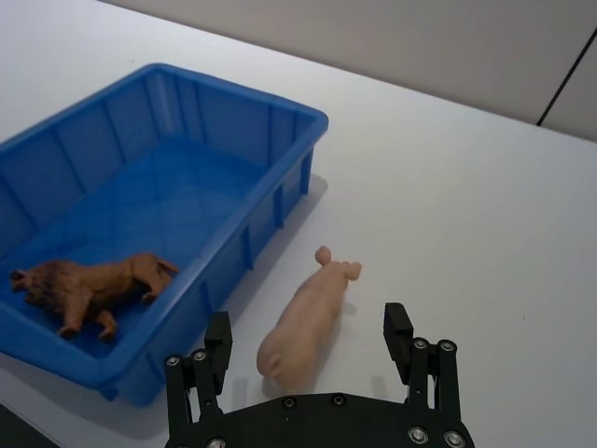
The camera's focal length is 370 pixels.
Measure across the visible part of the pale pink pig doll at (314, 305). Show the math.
Actual size ~ 8.2 cm
Opposite edges: (275, 387), (336, 261)
Size in the image = sqrt((336 - 275)**2 + (387 - 261)**2) = 140 px
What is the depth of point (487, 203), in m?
0.34
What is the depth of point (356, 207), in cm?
32.5
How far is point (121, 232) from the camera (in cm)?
28.4
